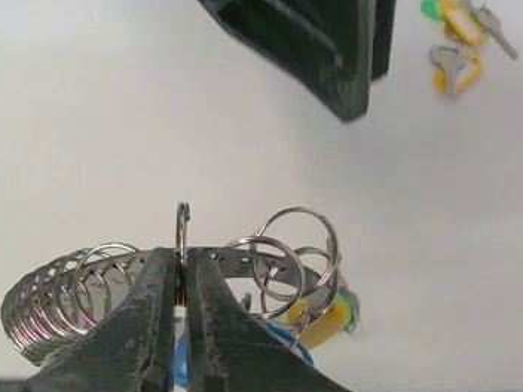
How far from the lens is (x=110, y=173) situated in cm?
36.6

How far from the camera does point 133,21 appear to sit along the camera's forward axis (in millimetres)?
433

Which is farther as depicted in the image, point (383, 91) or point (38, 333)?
point (383, 91)

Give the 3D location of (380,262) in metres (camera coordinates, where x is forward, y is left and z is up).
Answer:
(0.385, -0.068, -0.039)

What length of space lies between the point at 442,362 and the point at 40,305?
0.840 feet

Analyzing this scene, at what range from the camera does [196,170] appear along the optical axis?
15.08 inches

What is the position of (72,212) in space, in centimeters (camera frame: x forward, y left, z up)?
(34.5, 10.5, -0.9)

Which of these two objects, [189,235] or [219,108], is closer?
[189,235]

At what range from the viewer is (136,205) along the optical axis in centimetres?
35.9

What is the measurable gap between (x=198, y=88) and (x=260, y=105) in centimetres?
4.3

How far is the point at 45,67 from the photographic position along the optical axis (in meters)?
0.393

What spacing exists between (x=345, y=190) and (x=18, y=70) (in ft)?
0.714

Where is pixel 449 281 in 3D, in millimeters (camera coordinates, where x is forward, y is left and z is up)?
(390, -109, -50)

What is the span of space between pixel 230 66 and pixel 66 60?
0.110 metres

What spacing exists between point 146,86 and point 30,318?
257 mm

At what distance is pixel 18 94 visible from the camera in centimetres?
37.6

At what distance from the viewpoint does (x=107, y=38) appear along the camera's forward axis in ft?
1.375

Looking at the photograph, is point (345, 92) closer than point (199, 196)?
Yes

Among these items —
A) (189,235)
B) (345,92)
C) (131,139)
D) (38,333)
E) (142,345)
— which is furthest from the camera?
(131,139)

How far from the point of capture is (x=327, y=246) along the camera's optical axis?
14.89 inches

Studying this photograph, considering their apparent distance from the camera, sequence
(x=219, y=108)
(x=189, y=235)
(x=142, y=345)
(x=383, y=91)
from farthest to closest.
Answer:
(x=383, y=91) > (x=219, y=108) > (x=189, y=235) > (x=142, y=345)

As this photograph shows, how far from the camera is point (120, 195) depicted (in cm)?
36.0

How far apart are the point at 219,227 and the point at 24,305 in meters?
0.200
